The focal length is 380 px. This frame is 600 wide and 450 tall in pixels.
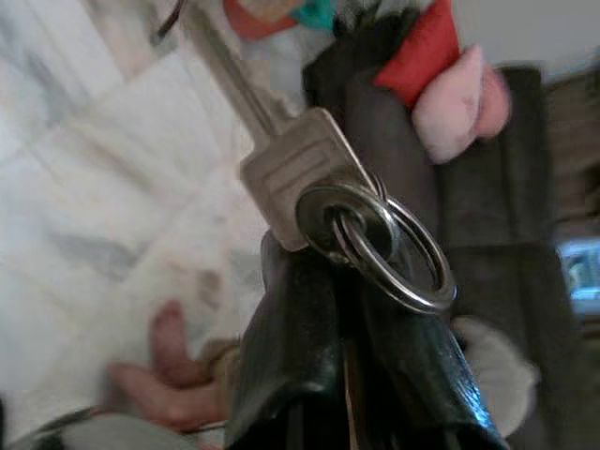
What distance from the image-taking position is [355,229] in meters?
0.065

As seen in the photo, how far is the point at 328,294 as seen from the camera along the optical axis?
6.4cm

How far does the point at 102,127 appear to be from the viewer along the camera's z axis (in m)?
0.860

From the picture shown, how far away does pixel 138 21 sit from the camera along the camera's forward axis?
3.249 ft

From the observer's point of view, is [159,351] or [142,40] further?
[142,40]

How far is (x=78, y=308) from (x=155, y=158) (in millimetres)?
397

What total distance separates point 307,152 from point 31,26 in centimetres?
97.1

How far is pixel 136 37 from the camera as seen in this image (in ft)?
3.204

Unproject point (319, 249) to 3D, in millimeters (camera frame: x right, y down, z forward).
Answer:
(3, 5, 71)

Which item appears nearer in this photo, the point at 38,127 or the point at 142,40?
the point at 38,127

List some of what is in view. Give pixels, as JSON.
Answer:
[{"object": "ring", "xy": [393, 243]}, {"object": "key blade", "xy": [235, 80]}]

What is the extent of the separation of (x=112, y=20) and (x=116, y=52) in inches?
3.15

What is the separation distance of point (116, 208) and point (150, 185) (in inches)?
4.37

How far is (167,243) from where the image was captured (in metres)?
0.955

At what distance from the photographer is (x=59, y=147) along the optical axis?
0.778 meters

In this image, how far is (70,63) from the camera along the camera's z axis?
83.1 cm

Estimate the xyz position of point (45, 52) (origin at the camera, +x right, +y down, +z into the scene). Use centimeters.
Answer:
(-53.7, -35.3, 79.4)

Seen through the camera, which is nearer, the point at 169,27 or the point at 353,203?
the point at 353,203
